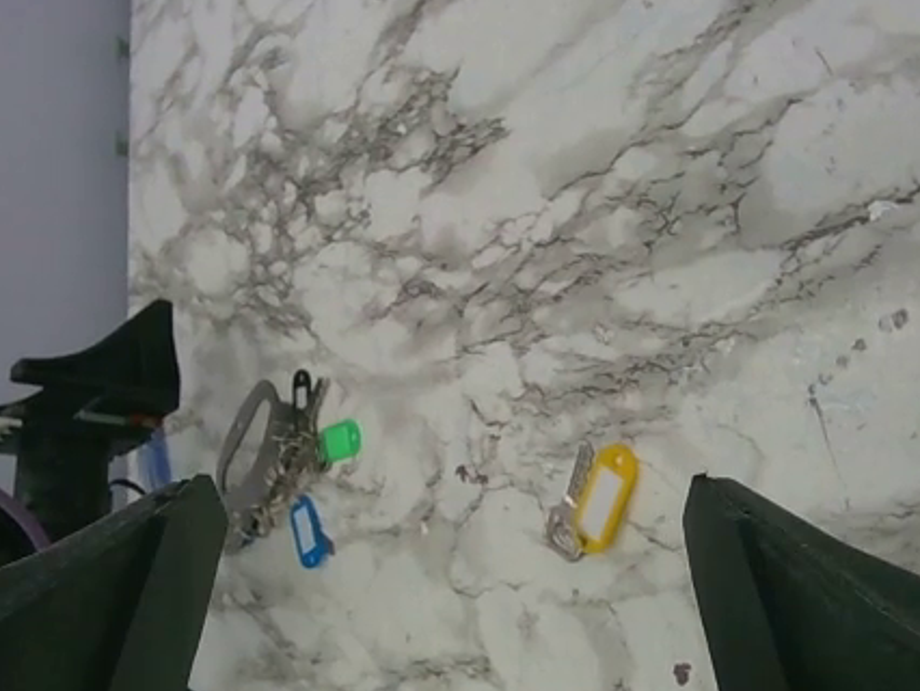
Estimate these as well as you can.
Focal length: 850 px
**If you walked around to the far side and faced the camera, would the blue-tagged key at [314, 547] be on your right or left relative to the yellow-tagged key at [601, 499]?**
Right.

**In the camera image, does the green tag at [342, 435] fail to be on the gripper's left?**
No.

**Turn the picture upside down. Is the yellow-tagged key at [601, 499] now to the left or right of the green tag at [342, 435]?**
Left.

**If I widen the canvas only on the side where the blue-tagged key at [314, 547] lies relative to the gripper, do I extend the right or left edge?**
Left.

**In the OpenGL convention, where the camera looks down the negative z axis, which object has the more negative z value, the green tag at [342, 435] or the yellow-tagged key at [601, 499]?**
The green tag.

